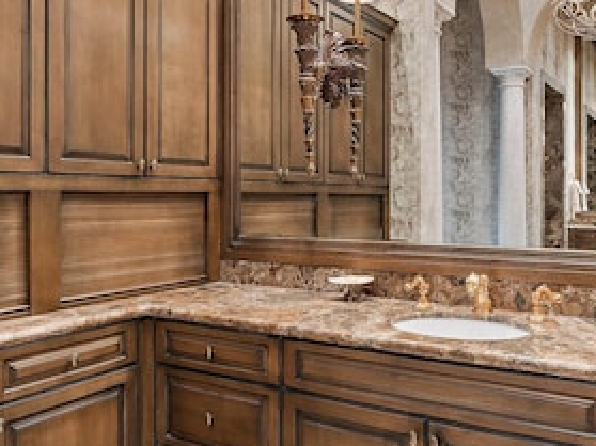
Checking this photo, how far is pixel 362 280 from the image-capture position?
229 centimetres

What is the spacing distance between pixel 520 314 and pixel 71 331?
1.46 m

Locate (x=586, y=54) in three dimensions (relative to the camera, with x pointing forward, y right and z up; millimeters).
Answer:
(1926, 948, 554)

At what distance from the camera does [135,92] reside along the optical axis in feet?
7.95

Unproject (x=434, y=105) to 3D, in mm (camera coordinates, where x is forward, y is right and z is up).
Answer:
(2323, 532, 454)

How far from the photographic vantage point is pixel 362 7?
2.47 m

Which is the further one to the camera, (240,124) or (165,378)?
(240,124)

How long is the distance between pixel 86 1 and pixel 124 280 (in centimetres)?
105

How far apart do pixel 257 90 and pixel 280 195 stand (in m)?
0.48

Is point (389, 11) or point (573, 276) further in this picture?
point (389, 11)

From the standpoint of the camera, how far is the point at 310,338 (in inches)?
73.5

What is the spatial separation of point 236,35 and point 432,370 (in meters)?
1.76

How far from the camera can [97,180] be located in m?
2.31

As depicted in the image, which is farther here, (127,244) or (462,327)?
(127,244)

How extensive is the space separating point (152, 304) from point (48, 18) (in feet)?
3.42

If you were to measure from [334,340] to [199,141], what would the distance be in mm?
1247

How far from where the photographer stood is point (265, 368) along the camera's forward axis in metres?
1.99

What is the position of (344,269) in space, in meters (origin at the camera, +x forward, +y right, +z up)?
(2.51, 0.20, -0.19)

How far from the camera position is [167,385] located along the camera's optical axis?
228cm

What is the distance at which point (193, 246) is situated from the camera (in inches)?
110

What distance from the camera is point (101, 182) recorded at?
7.62ft
